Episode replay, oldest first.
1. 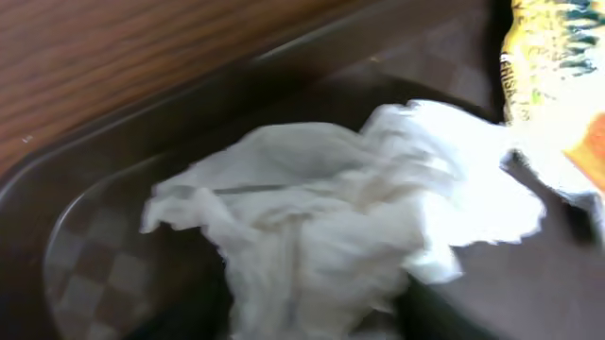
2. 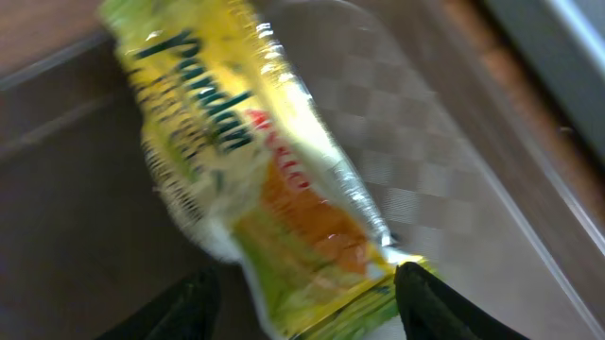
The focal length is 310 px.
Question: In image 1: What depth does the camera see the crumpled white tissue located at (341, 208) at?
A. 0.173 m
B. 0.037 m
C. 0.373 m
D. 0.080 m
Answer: D

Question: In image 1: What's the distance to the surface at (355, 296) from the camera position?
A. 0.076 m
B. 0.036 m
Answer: A

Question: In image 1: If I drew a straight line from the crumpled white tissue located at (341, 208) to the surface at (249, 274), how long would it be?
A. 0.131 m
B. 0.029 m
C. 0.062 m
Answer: B

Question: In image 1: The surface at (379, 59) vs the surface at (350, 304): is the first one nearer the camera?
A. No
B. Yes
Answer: A

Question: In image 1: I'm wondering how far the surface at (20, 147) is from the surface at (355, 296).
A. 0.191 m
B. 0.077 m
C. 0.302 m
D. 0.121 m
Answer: D

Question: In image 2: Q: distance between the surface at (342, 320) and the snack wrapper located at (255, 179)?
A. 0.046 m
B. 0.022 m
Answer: A

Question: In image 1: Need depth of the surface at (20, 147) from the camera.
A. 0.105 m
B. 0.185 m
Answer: A

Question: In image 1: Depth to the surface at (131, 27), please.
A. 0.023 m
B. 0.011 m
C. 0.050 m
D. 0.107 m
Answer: D

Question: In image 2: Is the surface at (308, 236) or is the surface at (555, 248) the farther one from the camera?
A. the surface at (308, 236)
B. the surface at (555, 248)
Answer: B

